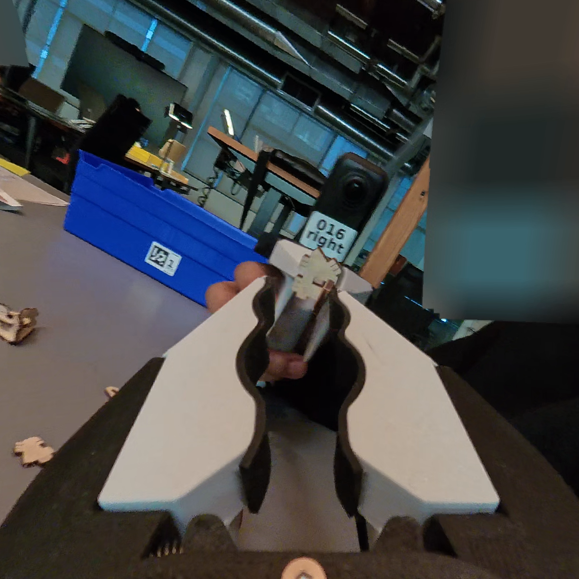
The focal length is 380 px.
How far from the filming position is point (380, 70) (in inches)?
170.85

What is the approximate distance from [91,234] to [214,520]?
0.538 metres

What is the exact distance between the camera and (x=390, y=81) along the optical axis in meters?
4.436

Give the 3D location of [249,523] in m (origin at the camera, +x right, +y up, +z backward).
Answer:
(-0.021, -0.131, -0.200)

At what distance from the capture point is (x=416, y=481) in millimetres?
63

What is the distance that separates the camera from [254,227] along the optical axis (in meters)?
1.900

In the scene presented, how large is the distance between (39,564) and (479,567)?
6.4 centimetres

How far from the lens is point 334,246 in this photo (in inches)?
12.50

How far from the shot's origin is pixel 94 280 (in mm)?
419

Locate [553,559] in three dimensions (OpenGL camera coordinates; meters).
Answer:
(0.039, -0.040, -0.051)

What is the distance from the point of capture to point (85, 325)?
1.039 ft

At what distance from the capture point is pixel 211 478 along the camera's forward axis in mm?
65

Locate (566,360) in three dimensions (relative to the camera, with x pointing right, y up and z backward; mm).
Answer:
(193, -51, -250)

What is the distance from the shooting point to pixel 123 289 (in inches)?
17.22
